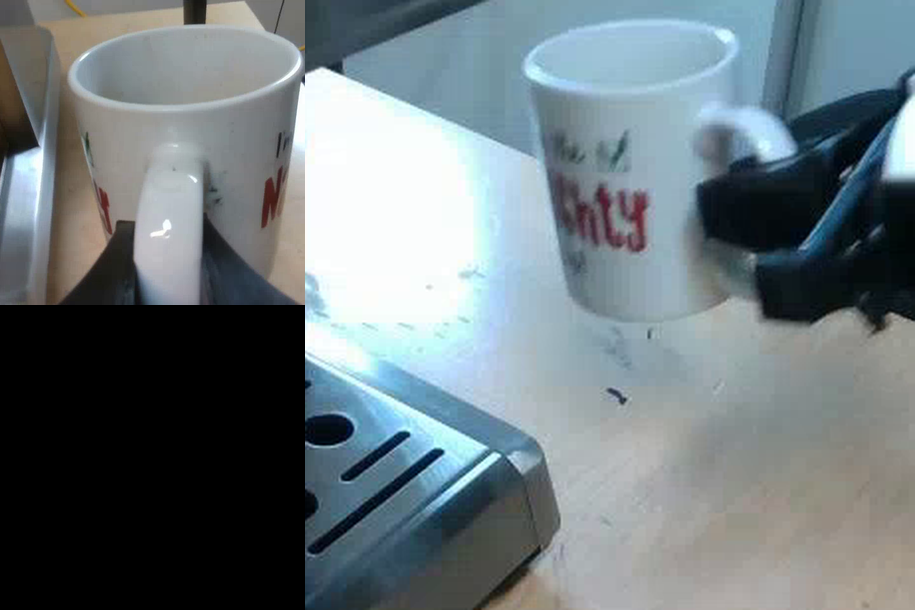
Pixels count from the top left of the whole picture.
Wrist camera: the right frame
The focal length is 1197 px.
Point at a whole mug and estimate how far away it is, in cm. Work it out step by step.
Position in the image: (632, 173)
Opposite edges: (640, 21), (701, 310)
Span in pixels = √((701 - 640)² + (310 - 21)²) = 295 px
Actual span ≈ 11.7 cm
Depth = focal length · actual span / span in pixels = 1197 · 11.7 / 295 = 47.5 cm
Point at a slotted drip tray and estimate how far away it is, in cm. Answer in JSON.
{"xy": [345, 487], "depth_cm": 42.8}
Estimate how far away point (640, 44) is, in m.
0.48
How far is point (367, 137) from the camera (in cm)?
72.1
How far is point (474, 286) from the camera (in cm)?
62.8
